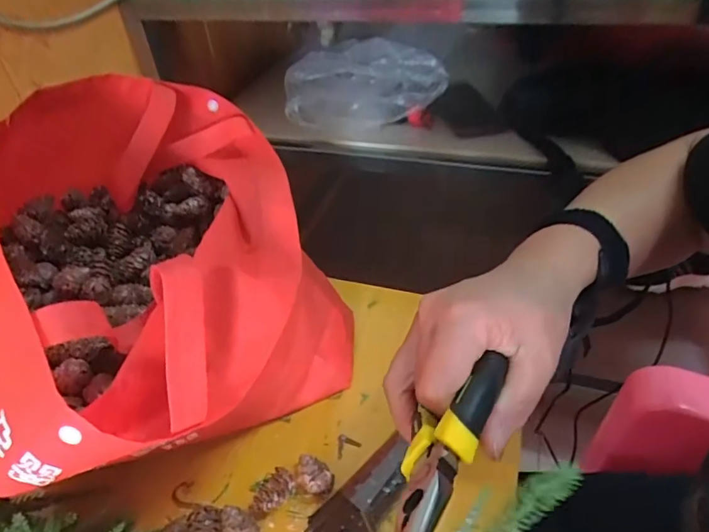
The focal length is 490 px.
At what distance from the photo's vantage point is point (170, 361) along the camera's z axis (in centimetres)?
27.9

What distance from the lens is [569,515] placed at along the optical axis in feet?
1.43

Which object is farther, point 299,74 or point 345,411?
point 299,74

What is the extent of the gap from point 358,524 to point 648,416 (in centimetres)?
27.3

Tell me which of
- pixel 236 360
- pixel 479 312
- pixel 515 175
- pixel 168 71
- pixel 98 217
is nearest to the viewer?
pixel 479 312

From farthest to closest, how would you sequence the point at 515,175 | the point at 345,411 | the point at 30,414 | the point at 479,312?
the point at 515,175 → the point at 345,411 → the point at 30,414 → the point at 479,312

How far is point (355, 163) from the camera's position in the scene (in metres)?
0.71

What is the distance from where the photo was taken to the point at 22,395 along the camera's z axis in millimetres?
265

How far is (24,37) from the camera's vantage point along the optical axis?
56.0cm

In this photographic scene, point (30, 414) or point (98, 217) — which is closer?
point (30, 414)

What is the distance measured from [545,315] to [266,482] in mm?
242

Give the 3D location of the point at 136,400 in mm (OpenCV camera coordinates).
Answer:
(-135, 84, 304)

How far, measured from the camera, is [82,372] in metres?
0.34

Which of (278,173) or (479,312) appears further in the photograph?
(278,173)

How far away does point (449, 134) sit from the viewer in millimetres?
696

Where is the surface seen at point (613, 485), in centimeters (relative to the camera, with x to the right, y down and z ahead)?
(23.7, 20.0, 44.7)

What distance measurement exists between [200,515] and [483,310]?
0.862ft

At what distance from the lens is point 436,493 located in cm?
17.1

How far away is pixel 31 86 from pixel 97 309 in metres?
0.44

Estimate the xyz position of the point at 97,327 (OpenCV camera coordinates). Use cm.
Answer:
(-15.1, 3.6, 28.7)

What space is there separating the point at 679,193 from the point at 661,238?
3.4 cm

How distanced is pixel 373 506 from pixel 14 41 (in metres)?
0.61

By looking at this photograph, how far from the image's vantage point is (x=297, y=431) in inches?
16.52
